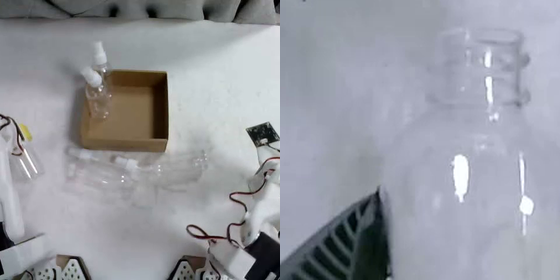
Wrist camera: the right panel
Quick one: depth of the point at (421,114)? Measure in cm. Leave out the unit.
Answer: 17.3
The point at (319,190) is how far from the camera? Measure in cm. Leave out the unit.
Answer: 17.6
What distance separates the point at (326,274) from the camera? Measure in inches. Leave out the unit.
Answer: 4.1
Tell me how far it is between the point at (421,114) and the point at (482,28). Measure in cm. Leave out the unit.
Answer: 3.2
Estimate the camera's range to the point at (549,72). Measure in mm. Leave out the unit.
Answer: 171
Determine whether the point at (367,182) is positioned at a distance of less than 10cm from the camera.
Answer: no
